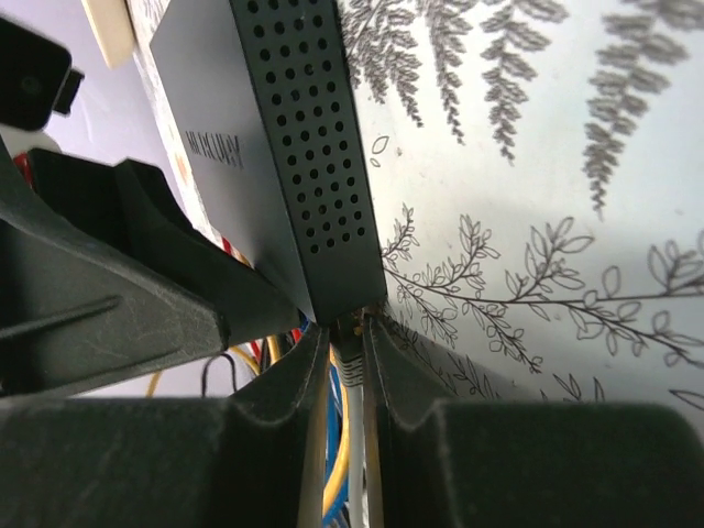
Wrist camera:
straight-line distance the surface at (353, 341) to the surface at (40, 22)	64.0 cm.
the surface at (670, 417) distance from lens	3.3 cm.
deeper object, the surface at (113, 161) vs the surface at (638, 348)	The surface at (113, 161).
distance between the surface at (670, 417) and the surface at (563, 90)	4.8 cm.
measured depth of the surface at (353, 341)	14.8 cm.
sensor-to-surface at (40, 22) distance	53.3 cm.
camera range to the surface at (563, 90)	6.3 cm.
